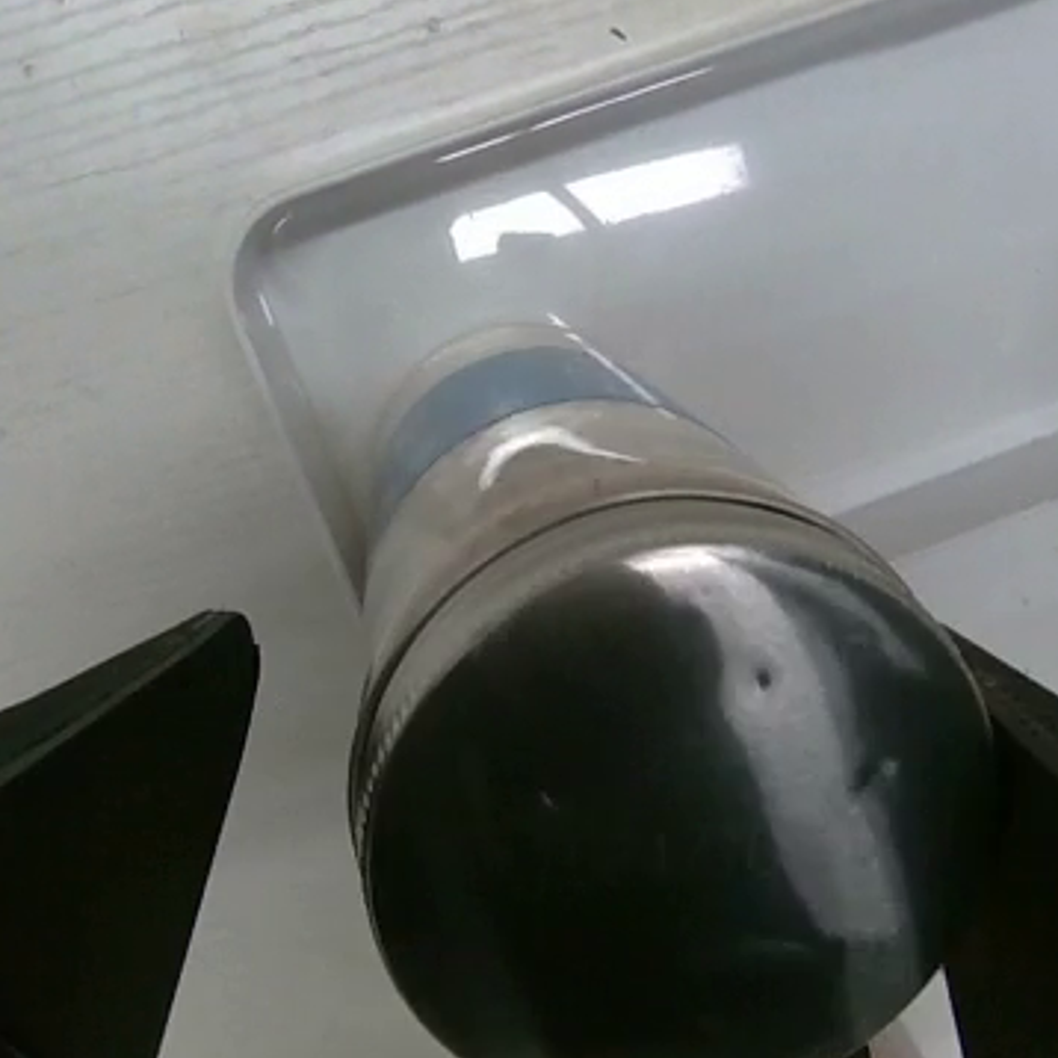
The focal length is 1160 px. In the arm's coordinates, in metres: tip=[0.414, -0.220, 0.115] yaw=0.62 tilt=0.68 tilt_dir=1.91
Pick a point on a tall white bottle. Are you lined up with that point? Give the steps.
Tall white bottle: pixel (660, 828)
Where the gripper would land if lowered straight down: (565, 644)
Gap right in the picture: about -0.002 m
Gap up in the picture: about 0.003 m
Picture right, in the arm's axes = (cos(yaw), sin(yaw)) = (cos(0.62), sin(0.62)) = (0.814, 0.581)
Picture up, in the arm's axes = (-sin(yaw), cos(yaw)) = (-0.581, 0.814)
Move = gap right * picture right + gap up * picture up = -0.002 * (0.814, 0.581) + 0.003 * (-0.581, 0.814) = (-0.003, 0.001) m
New position = tip + move = (0.414, -0.220) + (-0.003, 0.001) = (0.411, -0.219) m
Distance to move = sqrt((-0.003)^2 + 0.001^2) = 0.003 m
Lined up (within 0.02 m)? 0.003 < 0.02, so yes
